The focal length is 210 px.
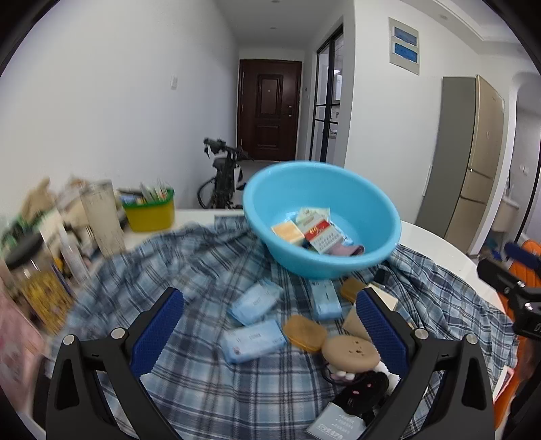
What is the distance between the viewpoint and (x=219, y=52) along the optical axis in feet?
5.937

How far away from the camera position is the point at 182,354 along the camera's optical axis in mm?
224

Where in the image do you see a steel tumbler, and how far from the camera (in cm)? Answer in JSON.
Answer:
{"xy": [103, 220], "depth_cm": 33.2}

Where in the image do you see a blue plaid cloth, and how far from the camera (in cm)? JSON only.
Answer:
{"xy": [203, 264], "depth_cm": 39.9}

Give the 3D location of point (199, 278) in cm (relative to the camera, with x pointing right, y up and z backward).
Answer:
(-13.2, -9.4, -36.3)

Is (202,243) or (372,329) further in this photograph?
(202,243)

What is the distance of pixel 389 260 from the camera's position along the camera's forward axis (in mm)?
393

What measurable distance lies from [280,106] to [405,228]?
12.650 ft

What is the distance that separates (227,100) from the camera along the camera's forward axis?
104.35 inches

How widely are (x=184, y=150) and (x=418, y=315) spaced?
1662 mm

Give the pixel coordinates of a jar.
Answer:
(37,281)

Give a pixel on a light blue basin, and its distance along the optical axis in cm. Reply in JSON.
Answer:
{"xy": [352, 193], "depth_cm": 46.6}

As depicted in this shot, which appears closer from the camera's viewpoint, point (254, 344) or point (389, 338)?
point (389, 338)

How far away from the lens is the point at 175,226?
526mm

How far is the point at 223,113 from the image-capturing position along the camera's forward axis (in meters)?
2.553

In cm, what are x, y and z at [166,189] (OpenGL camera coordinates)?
(-28.4, 10.8, -51.4)

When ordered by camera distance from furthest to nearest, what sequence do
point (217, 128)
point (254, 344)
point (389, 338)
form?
point (217, 128) → point (254, 344) → point (389, 338)

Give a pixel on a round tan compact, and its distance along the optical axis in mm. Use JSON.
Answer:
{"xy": [352, 350], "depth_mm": 218}

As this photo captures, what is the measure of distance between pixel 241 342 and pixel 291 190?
0.354 meters

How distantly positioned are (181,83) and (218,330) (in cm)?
154.7

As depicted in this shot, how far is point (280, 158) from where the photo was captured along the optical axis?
4182 mm

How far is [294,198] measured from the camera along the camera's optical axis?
493 millimetres
